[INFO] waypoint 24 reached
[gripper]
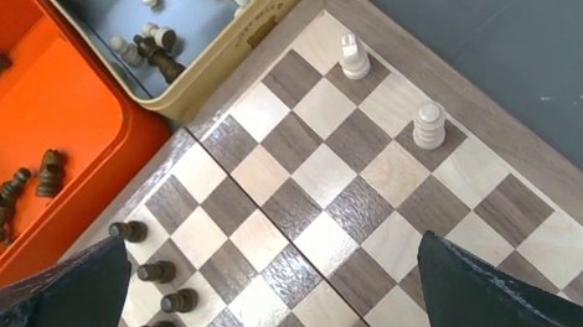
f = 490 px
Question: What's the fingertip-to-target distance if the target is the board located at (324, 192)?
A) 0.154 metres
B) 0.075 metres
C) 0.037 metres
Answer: A

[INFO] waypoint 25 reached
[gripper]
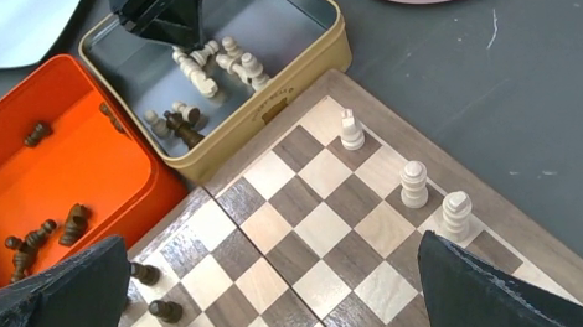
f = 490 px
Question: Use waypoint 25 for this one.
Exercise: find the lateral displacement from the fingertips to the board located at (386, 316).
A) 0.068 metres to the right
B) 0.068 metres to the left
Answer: A

